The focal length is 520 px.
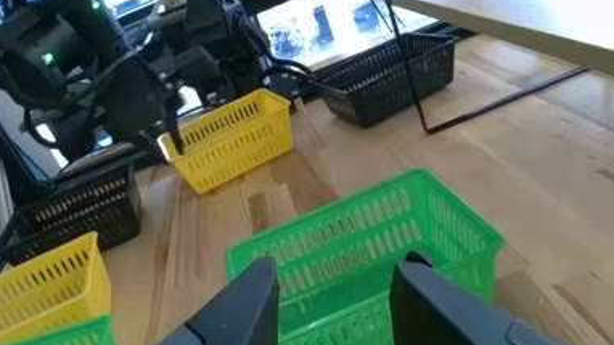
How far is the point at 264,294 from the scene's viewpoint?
0.084 m

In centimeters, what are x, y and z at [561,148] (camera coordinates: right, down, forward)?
(21.0, -2.0, 44.0)

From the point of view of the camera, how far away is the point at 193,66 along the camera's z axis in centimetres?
57.9

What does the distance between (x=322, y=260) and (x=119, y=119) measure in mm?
275

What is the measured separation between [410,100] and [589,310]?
14.70 inches

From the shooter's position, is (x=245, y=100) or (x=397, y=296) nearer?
(x=397, y=296)

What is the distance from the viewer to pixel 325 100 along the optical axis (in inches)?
27.42

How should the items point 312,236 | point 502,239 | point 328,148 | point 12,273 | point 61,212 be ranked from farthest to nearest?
1. point 61,212
2. point 328,148
3. point 12,273
4. point 312,236
5. point 502,239

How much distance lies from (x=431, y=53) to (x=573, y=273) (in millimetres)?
367

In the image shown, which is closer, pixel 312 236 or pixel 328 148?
pixel 312 236

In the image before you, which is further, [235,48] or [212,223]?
[235,48]

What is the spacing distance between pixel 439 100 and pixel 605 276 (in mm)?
337

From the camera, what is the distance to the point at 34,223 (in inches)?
26.38

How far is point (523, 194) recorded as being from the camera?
1.321 ft

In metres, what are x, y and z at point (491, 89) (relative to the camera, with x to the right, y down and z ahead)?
(0.203, -0.092, 0.590)

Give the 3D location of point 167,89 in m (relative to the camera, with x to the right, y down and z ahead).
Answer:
(-0.137, -0.082, 0.510)

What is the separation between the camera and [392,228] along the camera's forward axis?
380 mm

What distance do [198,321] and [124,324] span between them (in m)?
0.394

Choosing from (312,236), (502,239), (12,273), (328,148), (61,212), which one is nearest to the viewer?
(502,239)

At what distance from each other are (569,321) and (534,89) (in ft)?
1.078

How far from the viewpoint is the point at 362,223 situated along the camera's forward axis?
1.234 feet

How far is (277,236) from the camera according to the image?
1.204ft

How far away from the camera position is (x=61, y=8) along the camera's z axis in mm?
448
